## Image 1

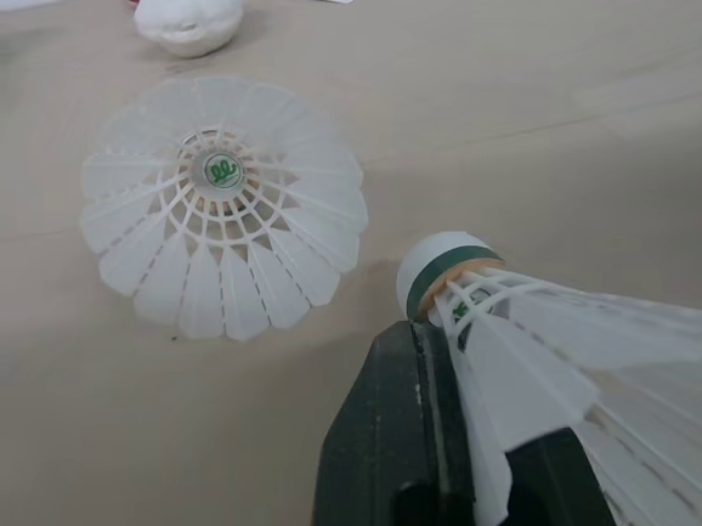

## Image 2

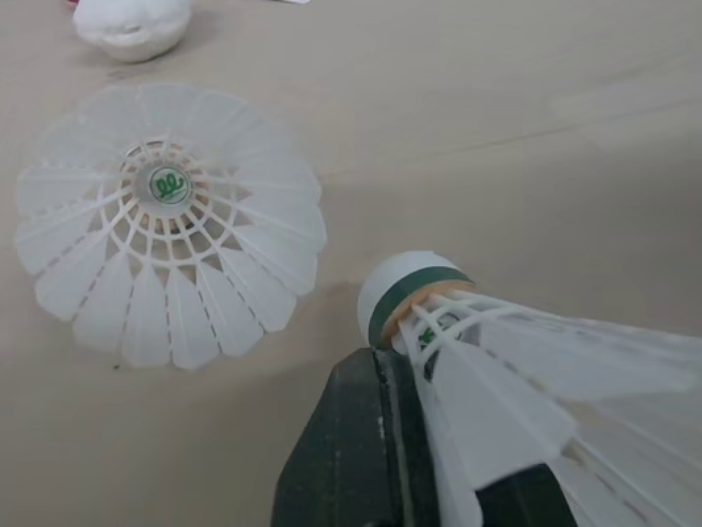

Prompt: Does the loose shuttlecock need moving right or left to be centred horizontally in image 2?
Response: right

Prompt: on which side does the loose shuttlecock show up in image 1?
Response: left

